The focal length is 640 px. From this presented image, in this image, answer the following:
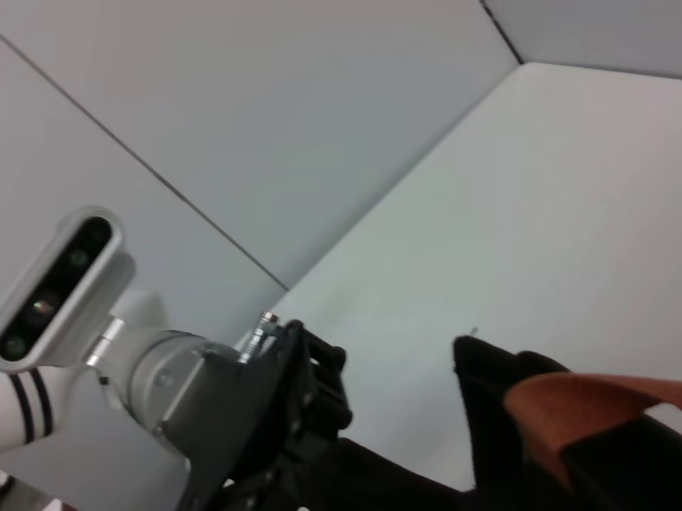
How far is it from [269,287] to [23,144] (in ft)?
0.998

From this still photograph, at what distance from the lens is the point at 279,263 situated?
2.552 feet

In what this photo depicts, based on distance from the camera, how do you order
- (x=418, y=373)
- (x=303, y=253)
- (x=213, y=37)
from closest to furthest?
(x=418, y=373), (x=213, y=37), (x=303, y=253)

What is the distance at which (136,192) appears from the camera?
68.5cm

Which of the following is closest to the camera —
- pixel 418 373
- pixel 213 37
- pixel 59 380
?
pixel 59 380

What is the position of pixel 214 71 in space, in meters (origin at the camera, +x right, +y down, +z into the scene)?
(-0.137, -0.191, 0.668)

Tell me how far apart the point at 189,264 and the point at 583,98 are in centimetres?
45.5

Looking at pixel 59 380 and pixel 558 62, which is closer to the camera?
pixel 59 380

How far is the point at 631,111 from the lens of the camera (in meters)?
0.579

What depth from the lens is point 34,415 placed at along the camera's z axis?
1.289 feet

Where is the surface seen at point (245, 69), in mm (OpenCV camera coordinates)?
(-107, -197, 679)

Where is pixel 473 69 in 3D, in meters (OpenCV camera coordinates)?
(0.150, -0.224, 0.773)

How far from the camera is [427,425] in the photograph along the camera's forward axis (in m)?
0.494

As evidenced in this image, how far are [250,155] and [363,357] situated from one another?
266 millimetres

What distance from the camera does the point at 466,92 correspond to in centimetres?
78.1

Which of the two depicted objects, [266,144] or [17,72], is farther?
[266,144]

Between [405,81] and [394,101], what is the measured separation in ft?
0.084

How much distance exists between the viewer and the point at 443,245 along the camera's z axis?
2.066 feet

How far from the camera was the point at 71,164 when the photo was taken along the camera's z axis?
2.138 ft

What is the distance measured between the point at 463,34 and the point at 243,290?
0.395 metres

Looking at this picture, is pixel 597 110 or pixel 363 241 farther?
pixel 363 241

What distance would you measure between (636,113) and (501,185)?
13.2cm

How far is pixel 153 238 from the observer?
711 millimetres
